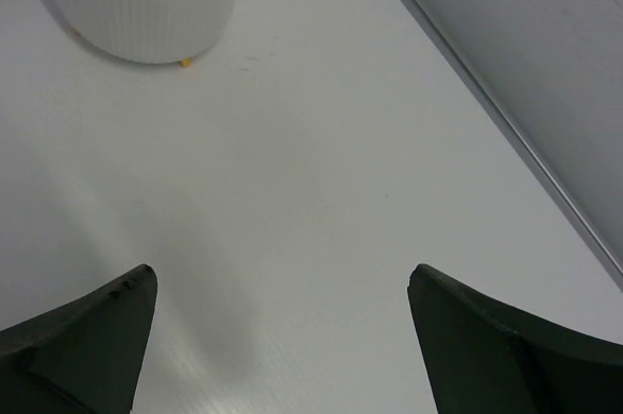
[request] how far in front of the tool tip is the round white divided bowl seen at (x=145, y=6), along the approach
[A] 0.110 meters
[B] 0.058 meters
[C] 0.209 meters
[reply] C
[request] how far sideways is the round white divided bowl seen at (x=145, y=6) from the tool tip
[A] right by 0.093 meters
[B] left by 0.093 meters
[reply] B
